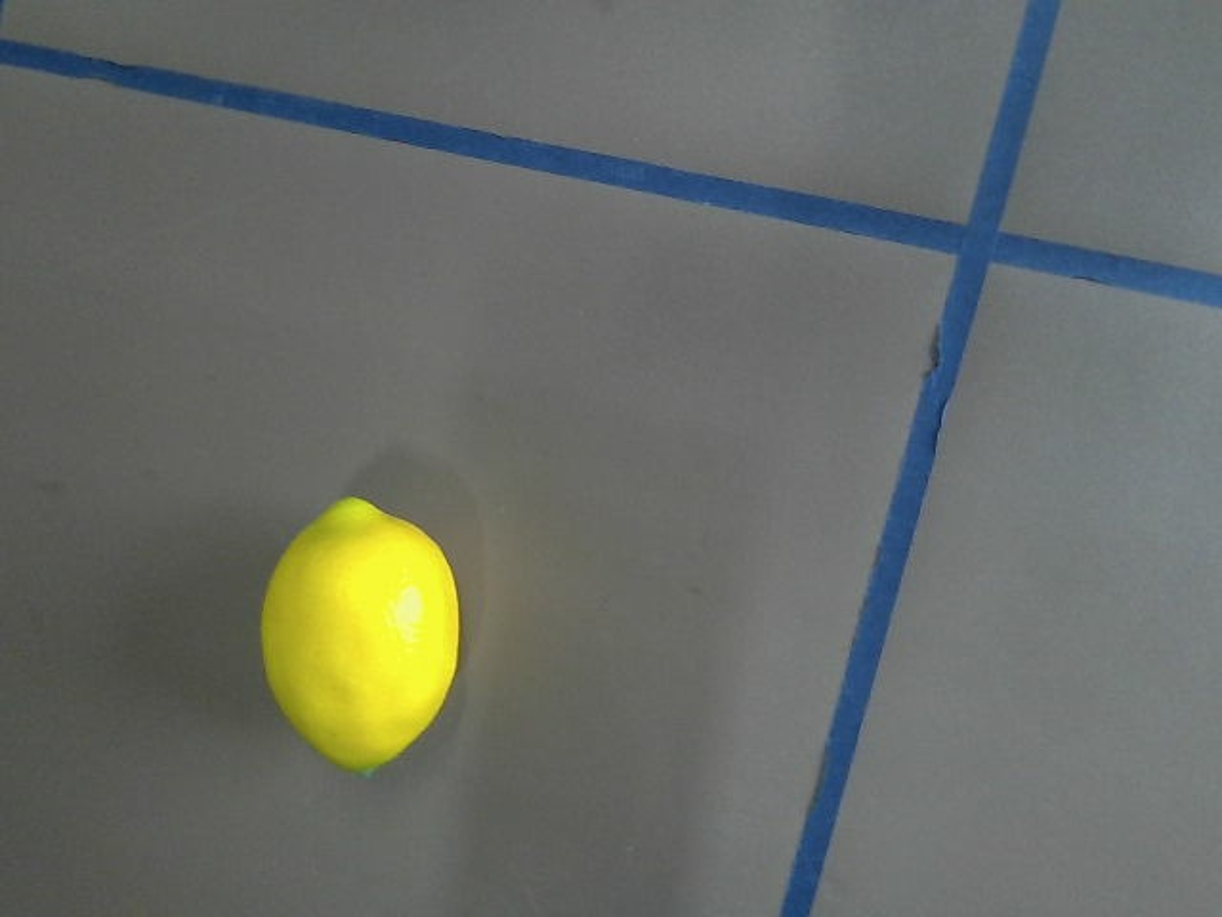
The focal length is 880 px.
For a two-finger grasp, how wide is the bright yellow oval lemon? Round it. 7 cm or so.
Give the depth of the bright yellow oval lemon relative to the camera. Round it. The bright yellow oval lemon sits about 28 cm away.
